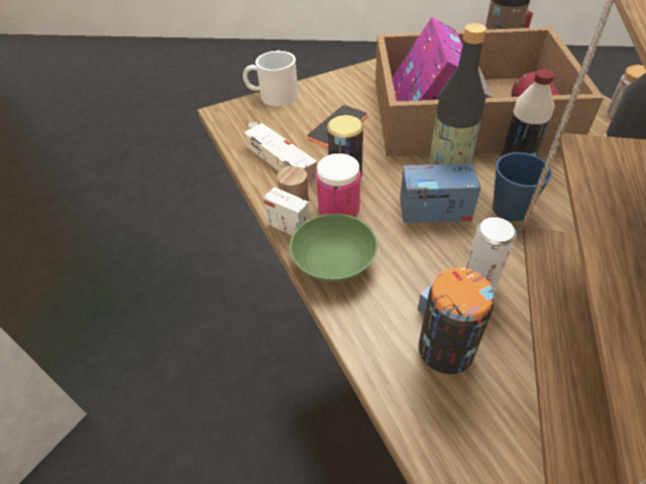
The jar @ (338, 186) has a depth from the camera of 81.5 centimetres.
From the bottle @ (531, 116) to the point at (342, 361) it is 54.5 centimetres.
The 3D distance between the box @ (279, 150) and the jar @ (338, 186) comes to 21.1 centimetres.
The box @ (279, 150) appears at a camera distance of 96.9 centimetres.
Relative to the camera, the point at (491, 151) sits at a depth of 99.5 centimetres.
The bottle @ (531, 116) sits 85.5 centimetres from the camera.
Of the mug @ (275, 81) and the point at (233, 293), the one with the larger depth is the point at (233, 293).
